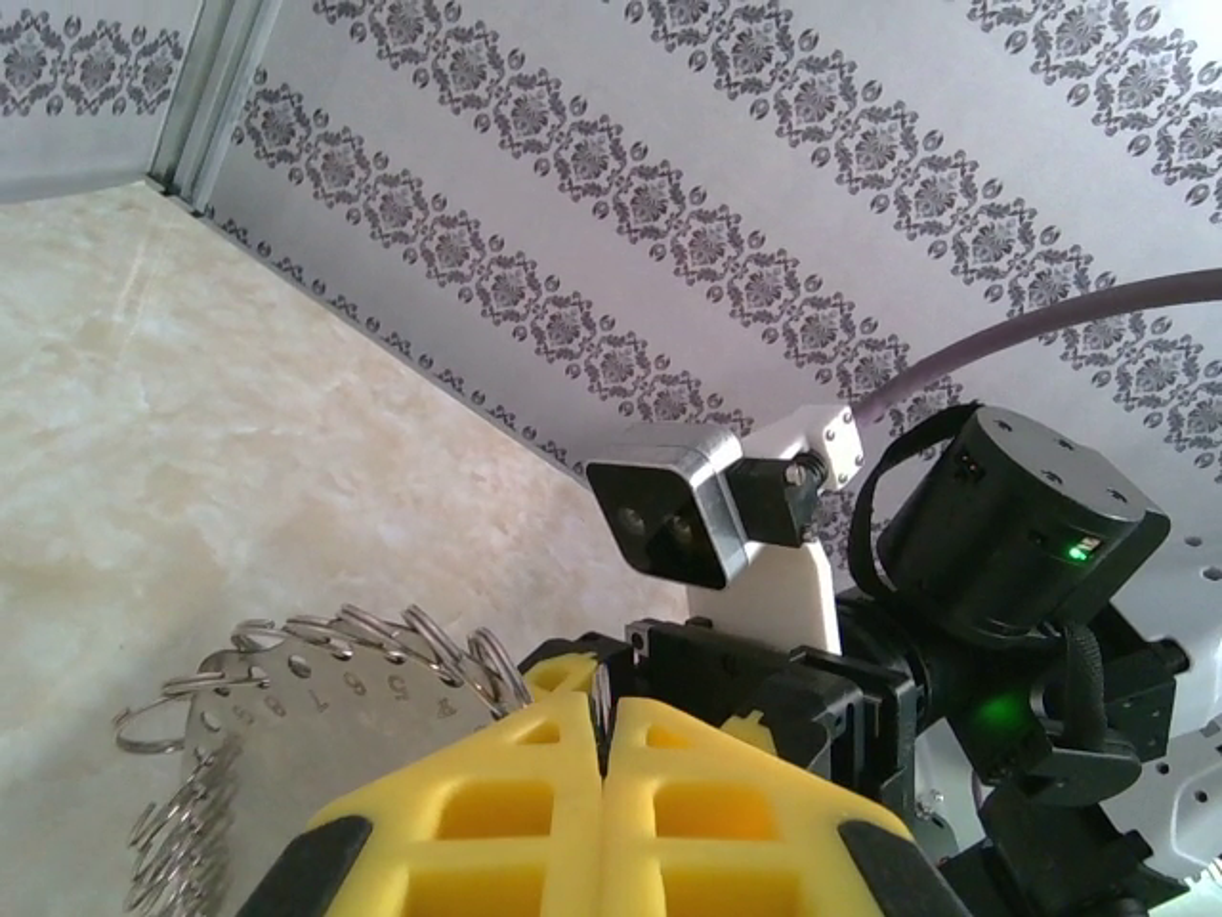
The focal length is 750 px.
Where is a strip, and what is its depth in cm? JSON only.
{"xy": [434, 237], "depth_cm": 66.1}
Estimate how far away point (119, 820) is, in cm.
26.8
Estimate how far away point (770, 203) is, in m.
0.600
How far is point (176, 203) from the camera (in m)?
0.645
